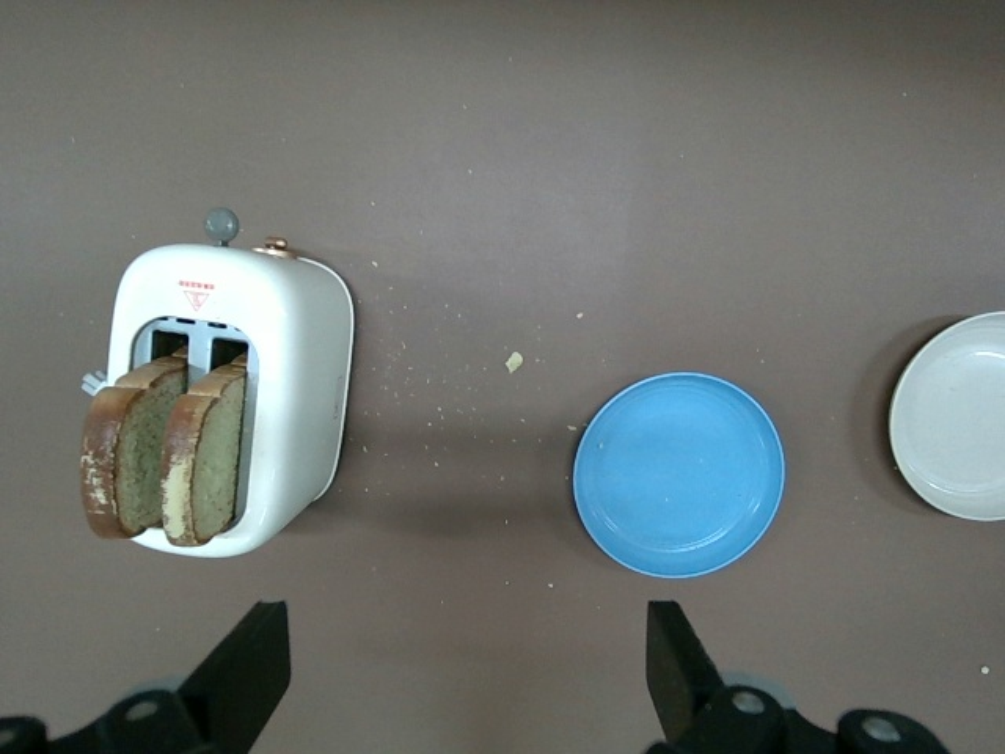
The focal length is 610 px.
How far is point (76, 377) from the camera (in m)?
0.580
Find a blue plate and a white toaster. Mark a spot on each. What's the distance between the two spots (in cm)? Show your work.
Blue plate: at (679, 473), depth ≈ 58.8 cm
White toaster: at (291, 362), depth ≈ 42.5 cm
Offset in the image plane ≈ 33.3 cm
Depth offset = 58.8 - 42.5 = 16.3 cm
Straight-line distance = sqrt(offset in the image plane^2 + depth offset^2) = sqrt(33.3^2 + 16.3^2) = 37.1 cm
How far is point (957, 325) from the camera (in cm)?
54.9
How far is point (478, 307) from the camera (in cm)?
57.2
